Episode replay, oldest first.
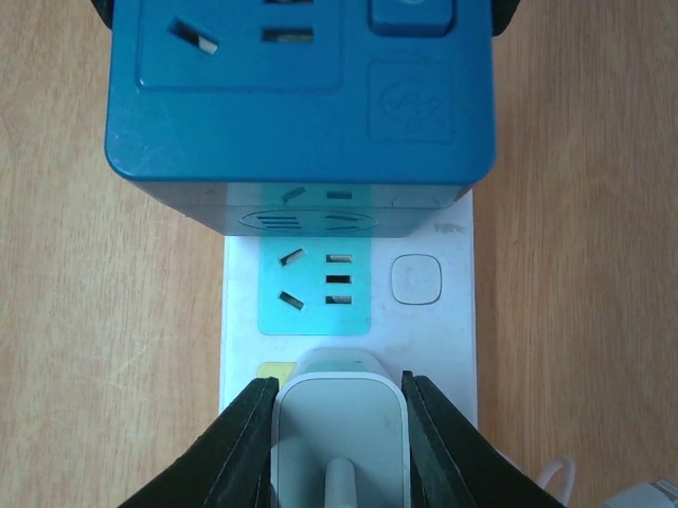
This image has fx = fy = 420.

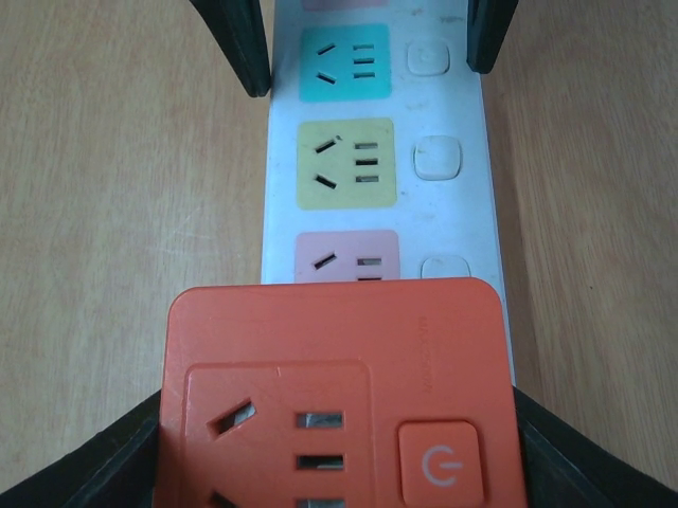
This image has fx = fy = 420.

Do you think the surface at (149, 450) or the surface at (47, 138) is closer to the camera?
surface at (149, 450)
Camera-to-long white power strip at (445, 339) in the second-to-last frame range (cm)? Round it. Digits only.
13
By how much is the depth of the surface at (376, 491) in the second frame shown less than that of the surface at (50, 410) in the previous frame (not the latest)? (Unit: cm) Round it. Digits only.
9
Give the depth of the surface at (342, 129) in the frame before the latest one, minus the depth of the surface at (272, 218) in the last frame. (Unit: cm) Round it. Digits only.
-8
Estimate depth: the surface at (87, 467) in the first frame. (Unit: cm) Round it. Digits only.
15
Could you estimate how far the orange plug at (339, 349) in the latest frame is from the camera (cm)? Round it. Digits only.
7
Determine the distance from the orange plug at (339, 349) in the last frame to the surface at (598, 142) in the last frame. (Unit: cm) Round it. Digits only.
16
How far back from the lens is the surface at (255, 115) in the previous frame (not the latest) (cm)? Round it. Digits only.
6
